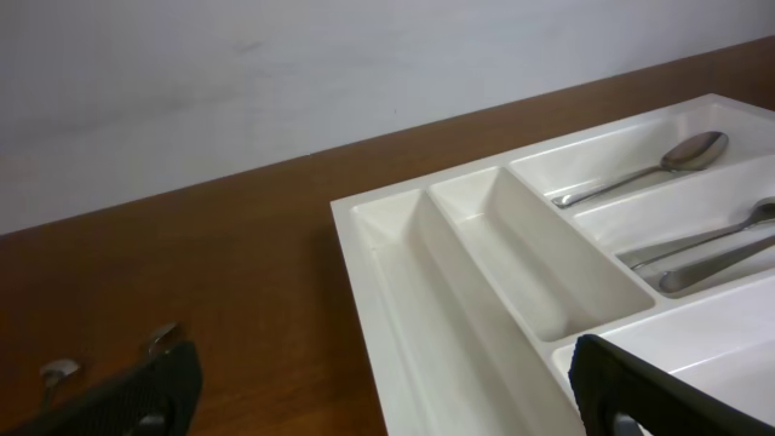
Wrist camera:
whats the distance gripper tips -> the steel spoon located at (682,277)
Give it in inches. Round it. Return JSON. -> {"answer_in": 12}
